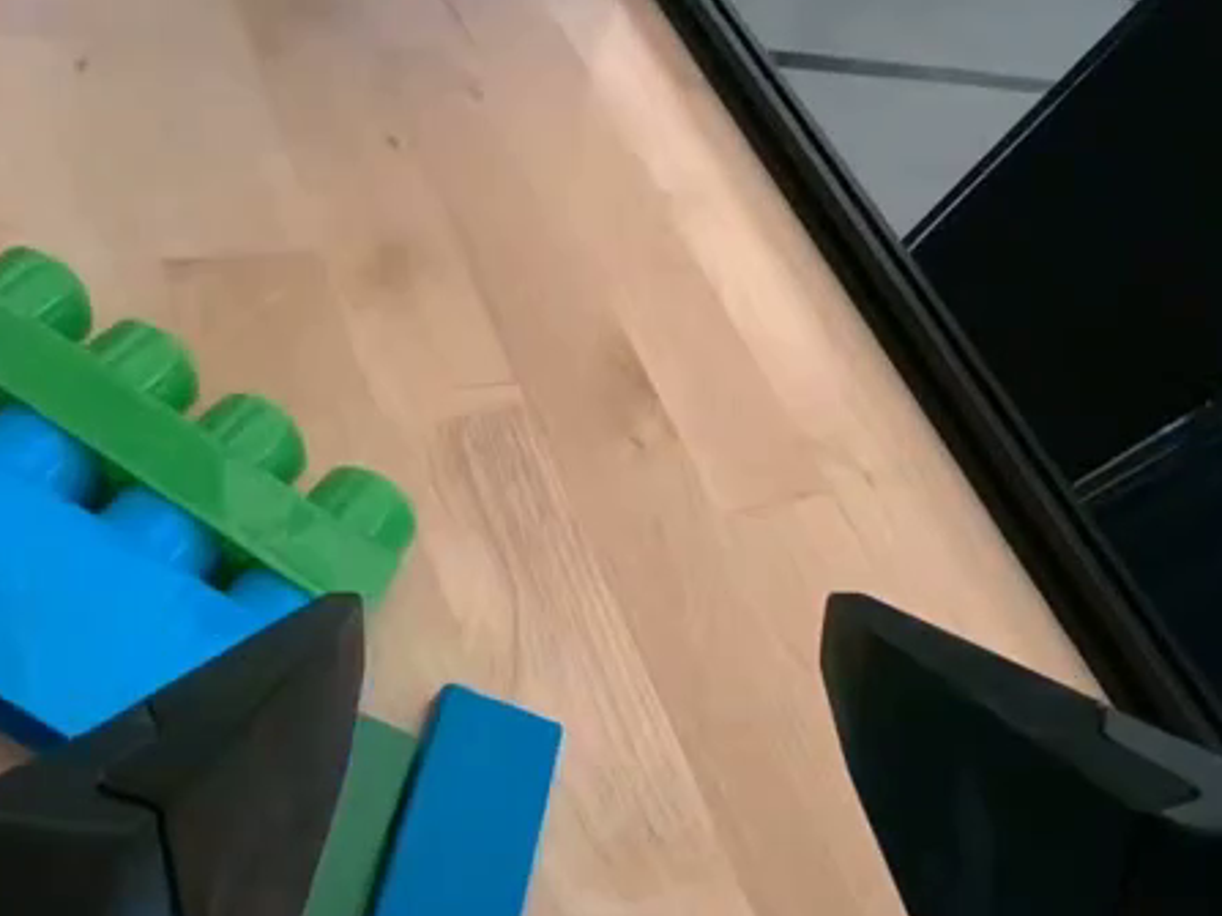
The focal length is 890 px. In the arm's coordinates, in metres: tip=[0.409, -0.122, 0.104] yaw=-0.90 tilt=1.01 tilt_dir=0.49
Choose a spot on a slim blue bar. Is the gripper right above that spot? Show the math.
Slim blue bar: at (446, 909)
Spot straight below the gripper: (439, 825)
Gap right in the picture: about 0.003 m
Gap up in the picture: about -0.015 m
Picture right, in the arm's axes = (cos(yaw), sin(yaw)) = (cos(-0.90), sin(-0.90)) = (0.622, -0.783)
Picture up, in the arm's axes = (-sin(yaw), cos(yaw)) = (0.783, 0.622)
Move = gap right * picture right + gap up * picture up = 0.003 * (0.622, -0.783) + (-0.015) * (0.783, 0.622) = (-0.010, -0.012) m
Goal = tip + move = (0.409, -0.122) + (-0.010, -0.012) = (0.399, -0.134) m
Length of the move = sqrt((-0.010)^2 + (-0.012)^2) = 0.016 m
Lined up (within 0.02 m)? 0.016 < 0.02, so yes
